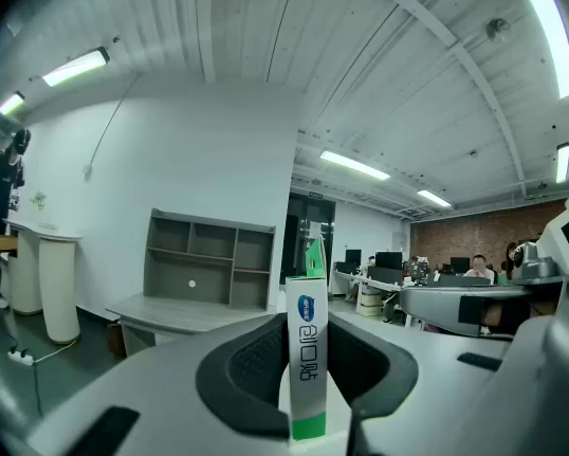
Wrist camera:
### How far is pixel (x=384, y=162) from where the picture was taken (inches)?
95.2 in.

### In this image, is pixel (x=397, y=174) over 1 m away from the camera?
Yes.

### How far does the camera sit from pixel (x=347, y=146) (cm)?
226.7 cm.

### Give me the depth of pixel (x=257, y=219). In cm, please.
121.5 cm.

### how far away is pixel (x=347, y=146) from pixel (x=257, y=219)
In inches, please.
78.8 in.

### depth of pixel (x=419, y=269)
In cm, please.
190.5 cm.

